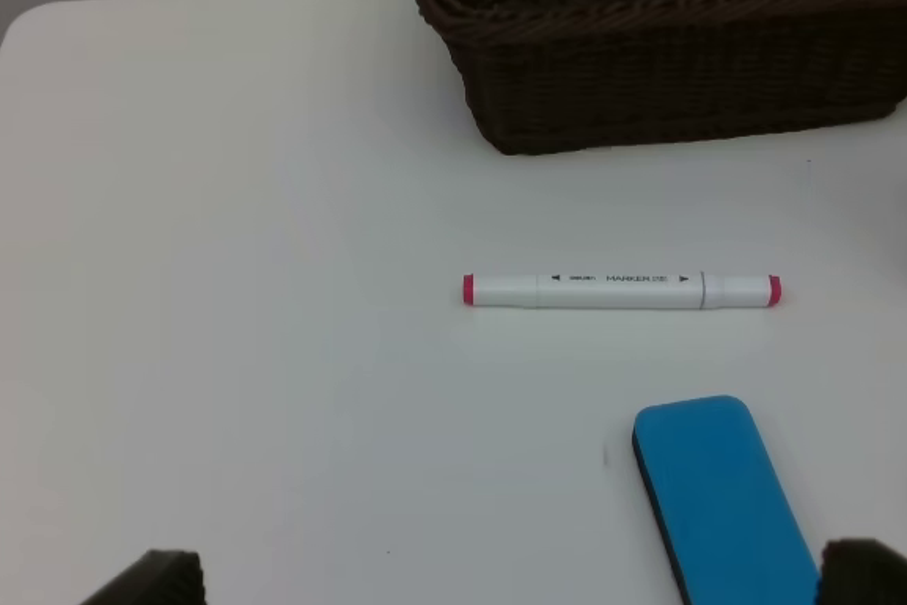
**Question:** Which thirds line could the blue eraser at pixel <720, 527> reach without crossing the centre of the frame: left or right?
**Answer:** right

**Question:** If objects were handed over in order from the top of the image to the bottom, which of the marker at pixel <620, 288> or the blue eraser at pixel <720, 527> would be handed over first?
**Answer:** the marker

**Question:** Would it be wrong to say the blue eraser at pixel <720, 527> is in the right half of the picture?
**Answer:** no

